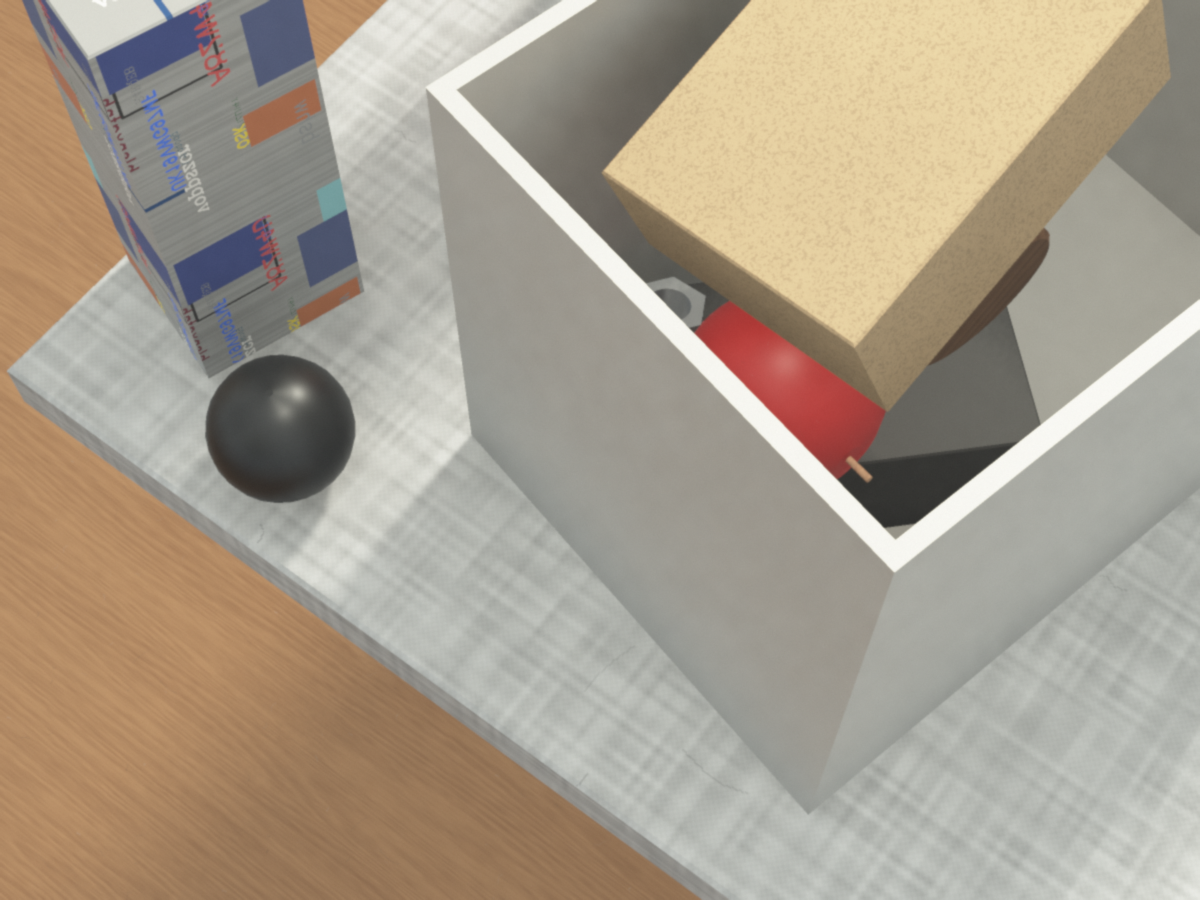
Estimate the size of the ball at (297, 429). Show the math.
Real span ≈ 5.6 cm
Opposite edges: (205, 429), (355, 429)
Span in pixels = 355 − 205 = 150 px
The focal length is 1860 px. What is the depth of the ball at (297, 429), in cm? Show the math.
Depth = focal length × real span / span in pixels = 1860 × 5.6 / 150 = 69.4 cm
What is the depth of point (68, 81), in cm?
64.1
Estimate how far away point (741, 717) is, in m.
0.667
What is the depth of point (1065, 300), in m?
0.767
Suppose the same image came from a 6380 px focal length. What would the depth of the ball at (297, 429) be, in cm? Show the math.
Depth = focal length × real span / span in pixels = 6380 × 5.6 / 150 = 238.2 cm
